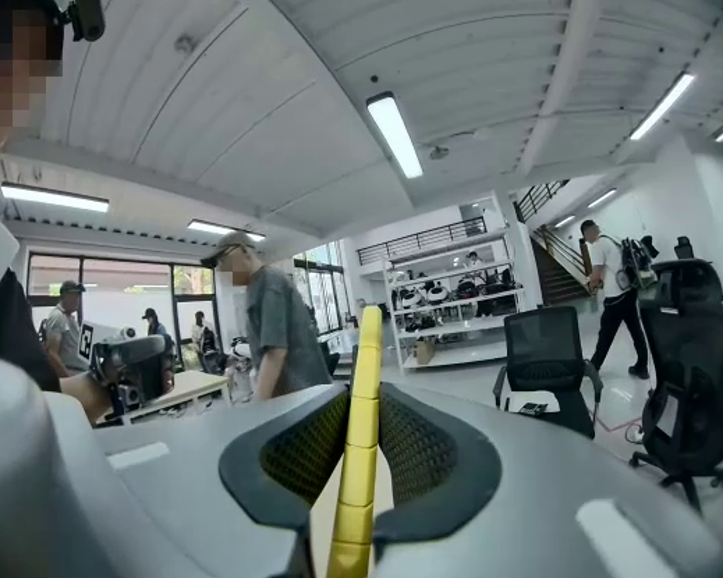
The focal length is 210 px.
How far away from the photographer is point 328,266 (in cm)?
598.5

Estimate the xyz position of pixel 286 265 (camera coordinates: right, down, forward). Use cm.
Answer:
(-192.7, -60.2, 518.1)

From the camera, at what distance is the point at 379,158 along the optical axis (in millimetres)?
2003

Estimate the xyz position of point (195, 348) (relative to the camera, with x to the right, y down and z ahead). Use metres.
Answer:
(-3.235, 1.189, 3.415)

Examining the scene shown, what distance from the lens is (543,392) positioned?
0.998 meters

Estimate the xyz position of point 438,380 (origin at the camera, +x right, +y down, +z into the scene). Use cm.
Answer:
(104.1, 125.9, 264.6)

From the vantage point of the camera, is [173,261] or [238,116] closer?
[238,116]

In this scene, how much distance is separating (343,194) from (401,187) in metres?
0.881

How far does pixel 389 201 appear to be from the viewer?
3.446 metres

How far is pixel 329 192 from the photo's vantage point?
287.2 centimetres

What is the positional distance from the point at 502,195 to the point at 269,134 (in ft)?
11.206

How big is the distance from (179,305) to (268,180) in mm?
3120

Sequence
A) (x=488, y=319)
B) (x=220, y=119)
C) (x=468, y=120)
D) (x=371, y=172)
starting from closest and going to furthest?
(x=220, y=119) → (x=468, y=120) → (x=371, y=172) → (x=488, y=319)

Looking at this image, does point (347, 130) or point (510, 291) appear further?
point (510, 291)

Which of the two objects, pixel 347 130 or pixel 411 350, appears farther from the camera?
pixel 411 350

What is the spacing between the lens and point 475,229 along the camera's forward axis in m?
7.326

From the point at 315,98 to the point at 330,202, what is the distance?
6.142ft

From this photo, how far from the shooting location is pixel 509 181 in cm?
280.4

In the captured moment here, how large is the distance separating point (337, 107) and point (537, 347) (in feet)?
7.737

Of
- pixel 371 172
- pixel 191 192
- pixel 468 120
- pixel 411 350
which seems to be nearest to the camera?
pixel 468 120

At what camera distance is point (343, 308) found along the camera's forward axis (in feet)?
20.635

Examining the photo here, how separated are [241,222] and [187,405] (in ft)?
10.455

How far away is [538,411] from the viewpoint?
0.855 m
